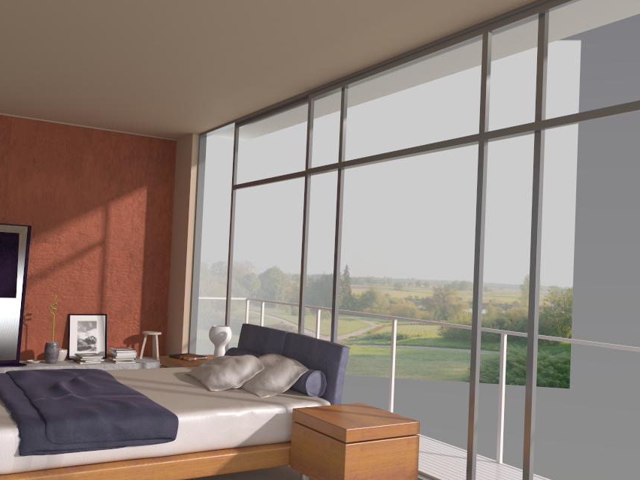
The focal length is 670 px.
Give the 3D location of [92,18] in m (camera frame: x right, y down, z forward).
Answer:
(-1.58, -1.54, 4.65)

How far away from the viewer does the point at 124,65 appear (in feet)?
18.8

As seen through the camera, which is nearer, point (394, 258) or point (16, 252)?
point (16, 252)

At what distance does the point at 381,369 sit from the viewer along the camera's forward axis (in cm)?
2474

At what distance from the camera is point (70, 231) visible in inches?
324

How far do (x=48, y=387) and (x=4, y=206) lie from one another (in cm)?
403

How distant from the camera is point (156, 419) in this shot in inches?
156

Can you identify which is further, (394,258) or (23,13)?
(394,258)

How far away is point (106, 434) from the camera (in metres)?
3.79

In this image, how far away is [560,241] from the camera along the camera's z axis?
24184 millimetres

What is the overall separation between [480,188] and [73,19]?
3.04m

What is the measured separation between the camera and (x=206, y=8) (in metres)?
4.39

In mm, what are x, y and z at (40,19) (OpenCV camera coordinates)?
(-1960, -1551, 4715)

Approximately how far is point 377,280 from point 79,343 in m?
17.5

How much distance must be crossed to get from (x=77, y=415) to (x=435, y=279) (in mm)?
21643

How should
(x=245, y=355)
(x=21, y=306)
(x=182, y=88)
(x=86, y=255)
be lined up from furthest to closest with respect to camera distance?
(x=86, y=255) → (x=21, y=306) → (x=182, y=88) → (x=245, y=355)

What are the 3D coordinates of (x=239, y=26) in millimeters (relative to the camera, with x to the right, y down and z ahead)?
(-564, -1491, 4685)

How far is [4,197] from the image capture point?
25.7 feet

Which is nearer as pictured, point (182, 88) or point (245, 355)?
point (245, 355)

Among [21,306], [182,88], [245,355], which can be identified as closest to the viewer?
[245,355]

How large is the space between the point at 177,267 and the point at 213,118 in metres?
2.14

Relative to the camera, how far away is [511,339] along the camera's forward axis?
24.2 m

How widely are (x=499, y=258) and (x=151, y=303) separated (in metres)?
18.0
